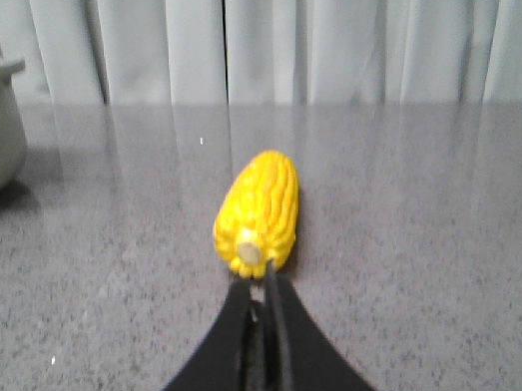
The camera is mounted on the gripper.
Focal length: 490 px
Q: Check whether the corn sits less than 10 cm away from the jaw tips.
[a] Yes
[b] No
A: b
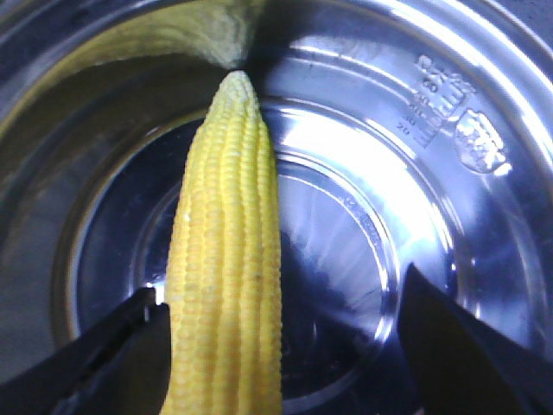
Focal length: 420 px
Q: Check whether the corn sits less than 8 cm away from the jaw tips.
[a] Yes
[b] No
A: a
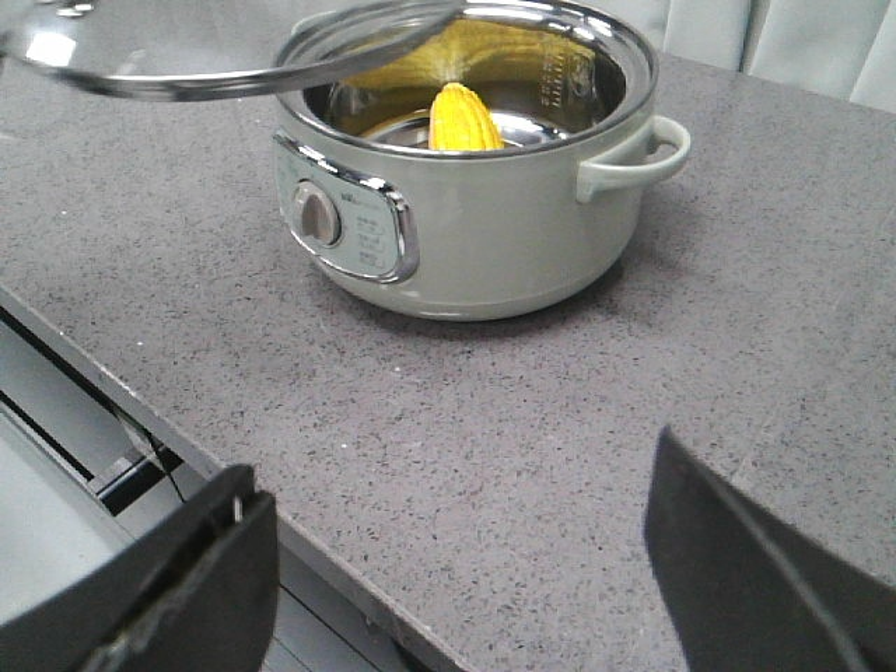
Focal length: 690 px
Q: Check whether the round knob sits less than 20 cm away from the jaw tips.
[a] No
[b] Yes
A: a
